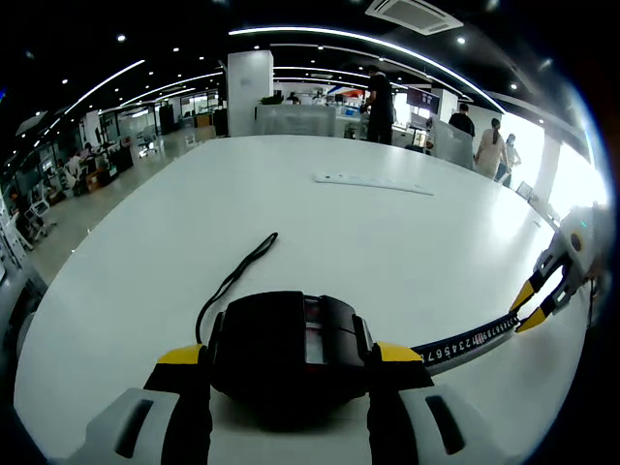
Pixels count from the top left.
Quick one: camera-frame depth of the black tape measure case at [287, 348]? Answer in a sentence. The black tape measure case at [287, 348] sits about 0.064 m away.
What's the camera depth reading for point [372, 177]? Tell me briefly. Close to 0.437 m.
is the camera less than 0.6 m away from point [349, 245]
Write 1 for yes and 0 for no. 1
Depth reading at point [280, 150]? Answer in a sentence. It's about 0.585 m away.
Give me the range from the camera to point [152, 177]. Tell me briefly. About 0.435 m.
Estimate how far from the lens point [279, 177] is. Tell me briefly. 0.400 m or so.
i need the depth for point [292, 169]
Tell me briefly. About 0.449 m from the camera.
